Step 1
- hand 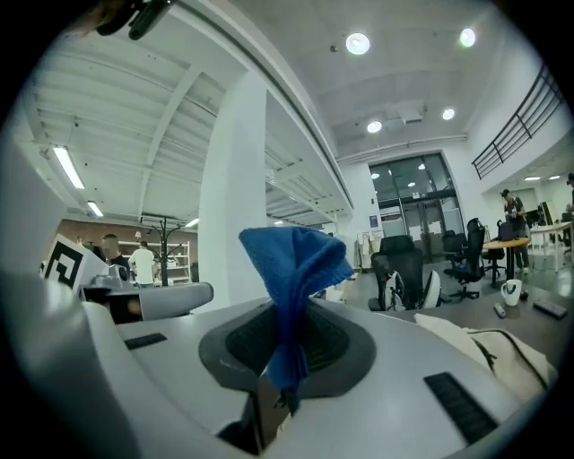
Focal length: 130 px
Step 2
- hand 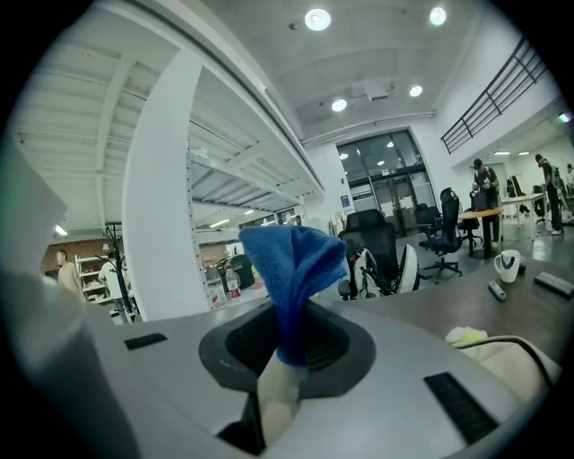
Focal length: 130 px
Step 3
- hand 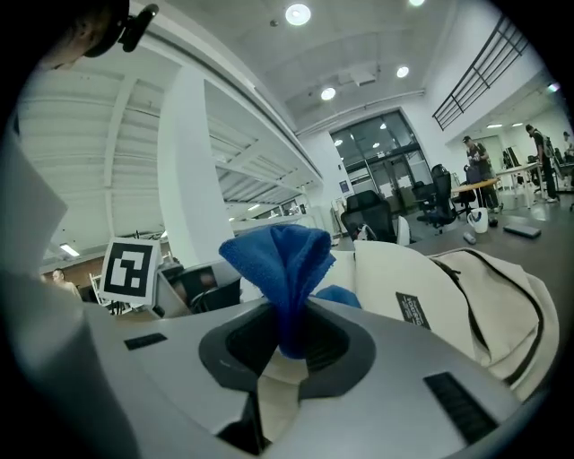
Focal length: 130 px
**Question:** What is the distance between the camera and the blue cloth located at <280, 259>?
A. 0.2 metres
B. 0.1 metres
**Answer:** B

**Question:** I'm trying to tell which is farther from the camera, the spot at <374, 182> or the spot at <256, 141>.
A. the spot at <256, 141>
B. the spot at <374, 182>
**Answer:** B

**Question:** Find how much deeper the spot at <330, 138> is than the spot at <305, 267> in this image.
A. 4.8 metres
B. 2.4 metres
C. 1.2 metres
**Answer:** A

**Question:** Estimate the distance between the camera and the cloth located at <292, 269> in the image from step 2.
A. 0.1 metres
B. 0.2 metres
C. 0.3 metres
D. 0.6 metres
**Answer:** A

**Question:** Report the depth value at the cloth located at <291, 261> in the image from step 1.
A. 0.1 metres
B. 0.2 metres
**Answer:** A

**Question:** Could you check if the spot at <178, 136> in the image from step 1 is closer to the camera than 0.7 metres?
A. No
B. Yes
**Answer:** A

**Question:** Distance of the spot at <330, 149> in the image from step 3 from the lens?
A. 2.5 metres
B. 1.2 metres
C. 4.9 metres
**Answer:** C

